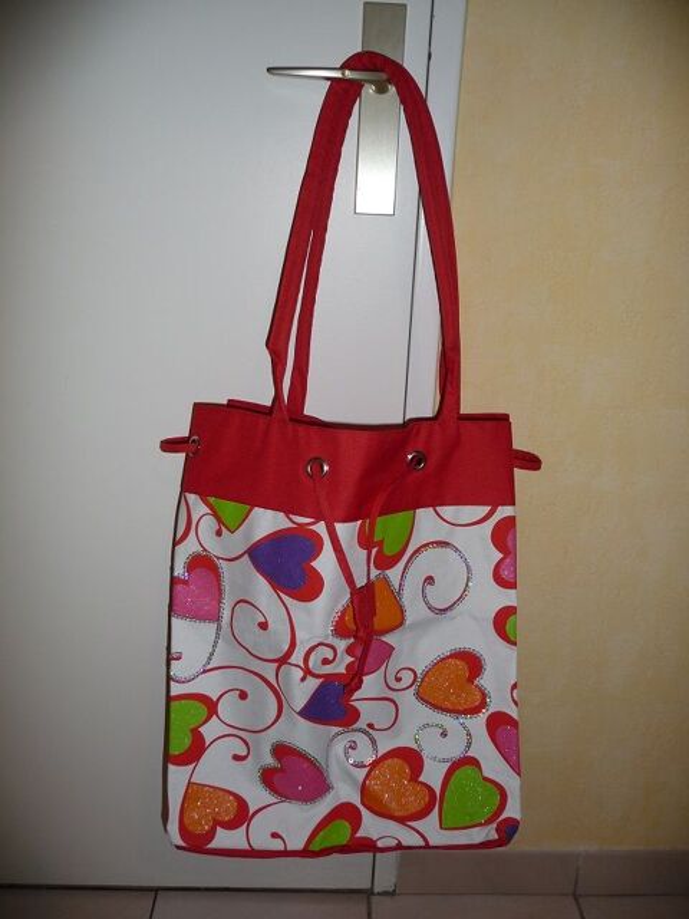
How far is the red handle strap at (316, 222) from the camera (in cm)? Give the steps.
Edges: (359, 52), (447, 419)
Real span ≈ 39.3 cm
Span in pixels = √((447 − 359)² + (419 − 52)²) = 377 px
Focal length ≈ 740 px
Depth = focal length × real span / span in pixels = 740 × 39.3 / 377 = 77.1 cm
